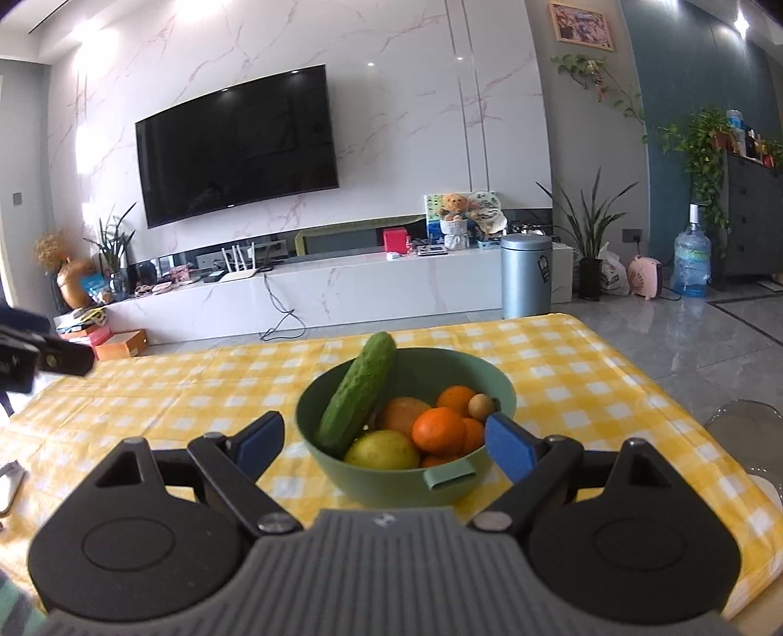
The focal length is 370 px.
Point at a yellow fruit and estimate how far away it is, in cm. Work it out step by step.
Position in the image: (382, 450)
Opposite edges: (348, 450), (417, 450)
Size in pixels = 417 - 348 = 69 px
Real size ~ 5.8 cm
Distance from the camera = focal length * real size / size in pixels = 370 * 5.8 / 69 = 31.1 cm
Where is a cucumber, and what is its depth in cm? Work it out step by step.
Position in the image: (360, 399)
Opposite edges: (339, 383), (376, 403)
Size in pixels = sqrt((376 - 339)**2 + (403 - 383)**2) = 42 px
Real size ~ 3.9 cm
Distance from the camera = focal length * real size / size in pixels = 370 * 3.9 / 42 = 34.4 cm
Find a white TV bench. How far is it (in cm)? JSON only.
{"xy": [294, 289], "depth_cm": 183.8}
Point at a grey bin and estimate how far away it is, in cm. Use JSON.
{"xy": [526, 274], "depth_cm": 155.5}
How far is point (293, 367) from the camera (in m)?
0.582
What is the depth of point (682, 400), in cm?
91.9
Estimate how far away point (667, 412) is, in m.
0.339
